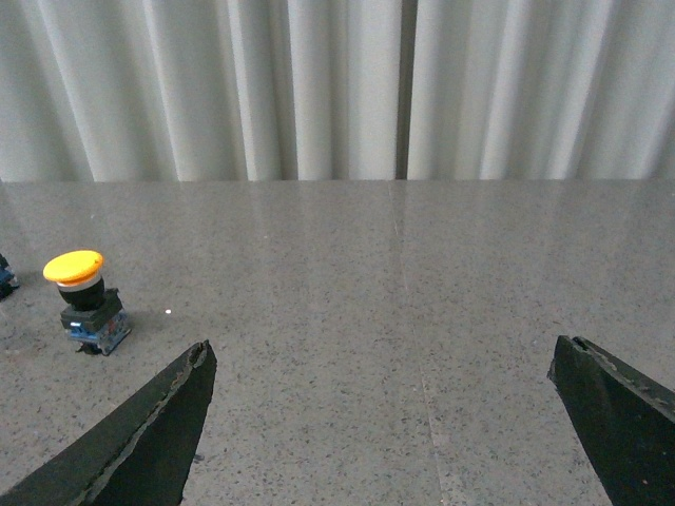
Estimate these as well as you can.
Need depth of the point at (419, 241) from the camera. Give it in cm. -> 49.0 centimetres.
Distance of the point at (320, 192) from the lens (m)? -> 0.626 metres.
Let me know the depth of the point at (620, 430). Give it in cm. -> 8.0 centimetres.
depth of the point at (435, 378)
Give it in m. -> 0.306 metres.
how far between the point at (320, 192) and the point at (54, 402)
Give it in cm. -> 42.5 centimetres.
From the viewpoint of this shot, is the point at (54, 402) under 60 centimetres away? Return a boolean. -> True
